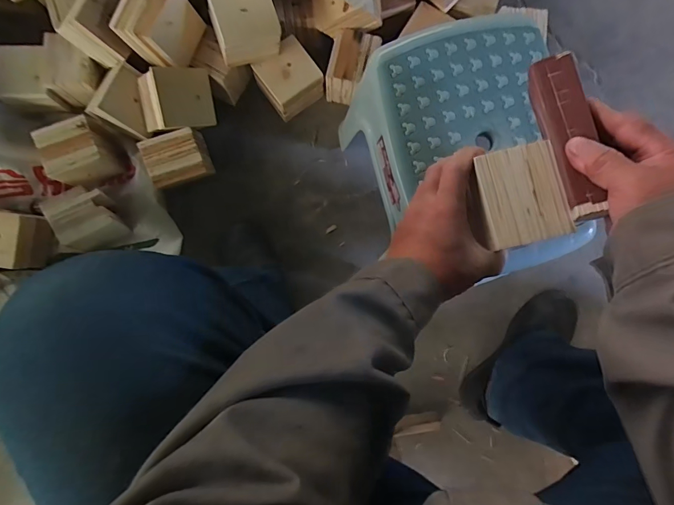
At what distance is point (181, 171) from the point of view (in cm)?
71.1

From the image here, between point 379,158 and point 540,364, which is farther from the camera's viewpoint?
point 540,364

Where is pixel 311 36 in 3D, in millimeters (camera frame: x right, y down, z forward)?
(-50, -417, 779)

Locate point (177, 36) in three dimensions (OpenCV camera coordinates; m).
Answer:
(-0.261, -0.354, 0.662)

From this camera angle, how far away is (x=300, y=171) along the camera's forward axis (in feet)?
2.578

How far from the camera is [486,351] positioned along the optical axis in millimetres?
761

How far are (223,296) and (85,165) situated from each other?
22.97 inches

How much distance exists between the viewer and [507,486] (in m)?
0.747

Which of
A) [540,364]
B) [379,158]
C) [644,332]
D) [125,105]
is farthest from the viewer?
[125,105]

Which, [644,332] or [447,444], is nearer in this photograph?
[644,332]

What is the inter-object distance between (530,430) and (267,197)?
575mm

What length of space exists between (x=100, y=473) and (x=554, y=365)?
1.837 feet

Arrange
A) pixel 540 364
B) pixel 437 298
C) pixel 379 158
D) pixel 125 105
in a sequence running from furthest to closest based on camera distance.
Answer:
pixel 125 105 > pixel 540 364 > pixel 379 158 > pixel 437 298

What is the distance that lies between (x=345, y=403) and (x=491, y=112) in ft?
1.262

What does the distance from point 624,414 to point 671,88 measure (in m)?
0.810

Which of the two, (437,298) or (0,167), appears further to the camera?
(0,167)

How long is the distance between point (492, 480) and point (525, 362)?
0.291m

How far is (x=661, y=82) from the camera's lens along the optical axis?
0.813 metres

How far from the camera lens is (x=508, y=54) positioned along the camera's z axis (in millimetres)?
487

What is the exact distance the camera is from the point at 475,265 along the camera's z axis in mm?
377

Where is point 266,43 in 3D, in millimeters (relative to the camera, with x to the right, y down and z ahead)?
(-115, -343, 663)

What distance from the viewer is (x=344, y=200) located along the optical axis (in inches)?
31.03

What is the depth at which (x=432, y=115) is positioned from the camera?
0.481 meters
